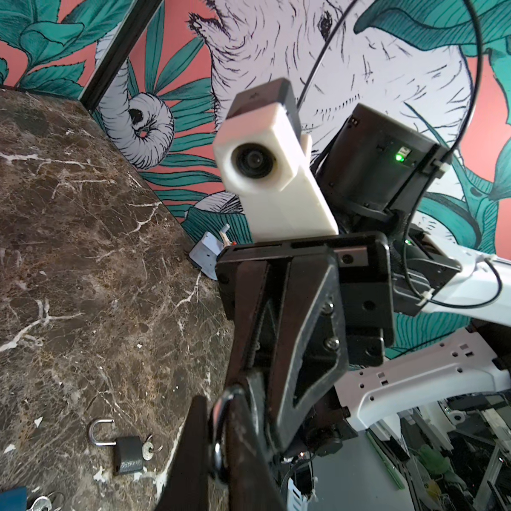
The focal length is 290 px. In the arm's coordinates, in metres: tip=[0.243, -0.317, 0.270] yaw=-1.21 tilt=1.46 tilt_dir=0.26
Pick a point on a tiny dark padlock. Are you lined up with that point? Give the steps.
Tiny dark padlock: pixel (127, 446)
Spot straight below the gripper: (214, 412)
Gap right in the picture ~ 0.100 m (measured in the arm's xy plane; from this camera angle, the point appears left of the landing spot)
Gap up in the picture ~ 0.092 m (measured in the arm's xy plane; from this camera angle, the point appears below the landing spot)
Picture right, in the arm's axes = (cos(yaw), sin(yaw)) = (cos(-1.21), sin(-1.21)) = (0.353, -0.936)
Picture up, in the arm's axes = (-sin(yaw), cos(yaw)) = (0.936, 0.353)
Move = gap right * picture right + gap up * picture up = 0.100 * (0.353, -0.936) + 0.092 * (0.936, 0.353) = (0.121, -0.061) m
Goal = tip + move = (0.243, -0.317) + (0.121, -0.061) = (0.364, -0.378) m
Distance to move = sqrt(0.121**2 + (-0.061)**2) = 0.136 m
Lined up (within 0.02 m)? 0.136 >= 0.02, so no
